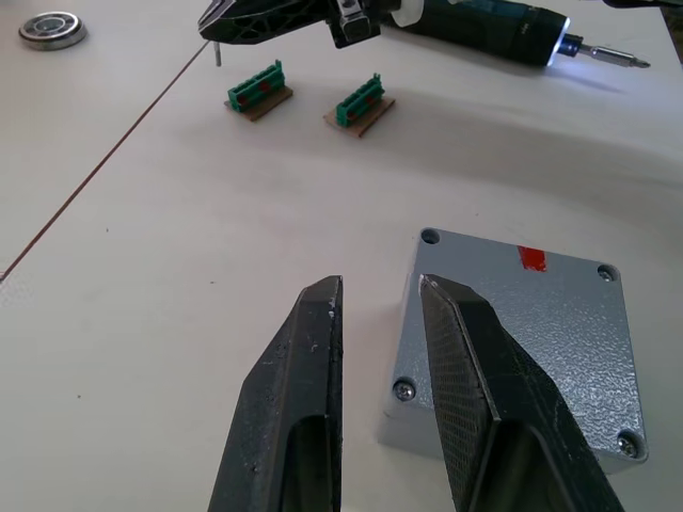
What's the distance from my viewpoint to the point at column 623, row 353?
In this image, the depth of the point at column 623, row 353 is roughly 5.5 inches.
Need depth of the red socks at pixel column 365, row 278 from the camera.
No red socks in view, so I can't say.
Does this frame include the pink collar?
Nope.
